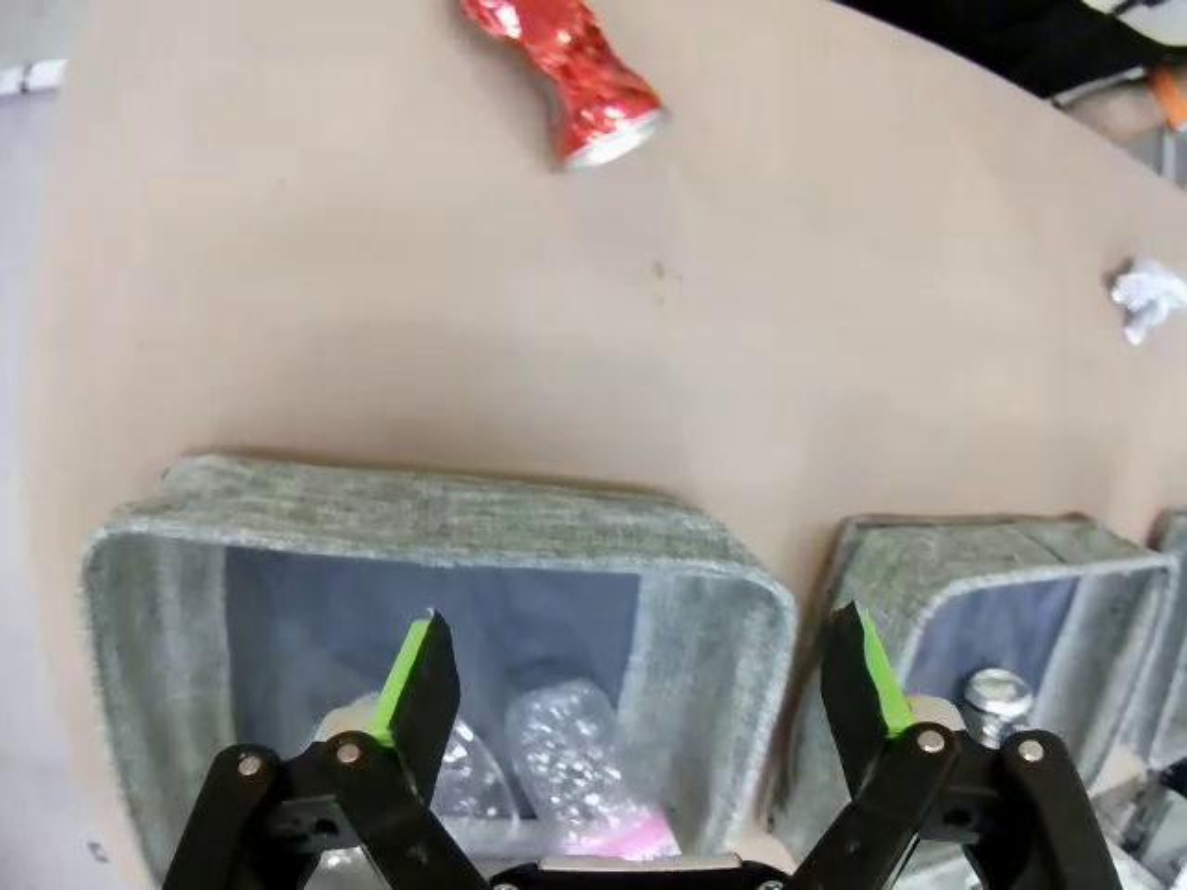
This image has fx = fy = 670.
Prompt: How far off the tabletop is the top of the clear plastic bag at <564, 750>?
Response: It reaches 0.026m.

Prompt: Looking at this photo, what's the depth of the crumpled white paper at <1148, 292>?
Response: Maybe 0.348m.

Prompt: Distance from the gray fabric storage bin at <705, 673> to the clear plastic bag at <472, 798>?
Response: Around 0.149m.

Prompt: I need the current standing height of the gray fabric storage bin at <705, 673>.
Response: I'd say 0.090m.

